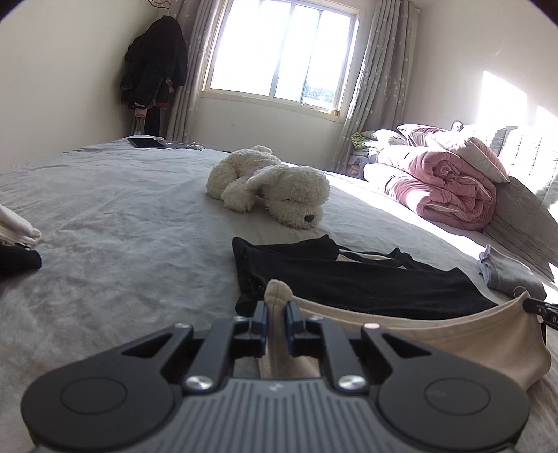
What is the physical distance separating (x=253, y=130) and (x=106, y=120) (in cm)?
139.7

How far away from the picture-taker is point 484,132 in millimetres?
1082

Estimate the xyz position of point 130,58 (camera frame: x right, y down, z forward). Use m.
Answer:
(-1.267, -1.648, 1.587)

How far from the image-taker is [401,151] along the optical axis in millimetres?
1113

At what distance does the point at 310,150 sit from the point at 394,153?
1.346 metres

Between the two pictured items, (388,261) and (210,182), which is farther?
(210,182)

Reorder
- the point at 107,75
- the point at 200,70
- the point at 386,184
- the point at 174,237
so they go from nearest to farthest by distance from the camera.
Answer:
the point at 174,237
the point at 386,184
the point at 107,75
the point at 200,70

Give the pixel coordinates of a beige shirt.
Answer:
(435,334)

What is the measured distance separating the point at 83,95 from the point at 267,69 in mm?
1753

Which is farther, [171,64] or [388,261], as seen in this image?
[171,64]

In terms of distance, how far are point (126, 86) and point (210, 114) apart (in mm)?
884

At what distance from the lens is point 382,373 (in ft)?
0.222

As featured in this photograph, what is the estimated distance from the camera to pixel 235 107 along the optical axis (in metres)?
2.258

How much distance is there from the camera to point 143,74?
64.12 inches

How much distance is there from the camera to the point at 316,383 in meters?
0.059

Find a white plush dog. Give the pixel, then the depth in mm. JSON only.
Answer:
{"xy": [272, 184], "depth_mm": 452}

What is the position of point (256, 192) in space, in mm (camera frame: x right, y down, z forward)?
(-35, -100, 490)

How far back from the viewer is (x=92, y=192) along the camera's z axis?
1.392 feet

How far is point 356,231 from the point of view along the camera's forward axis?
20.84 inches
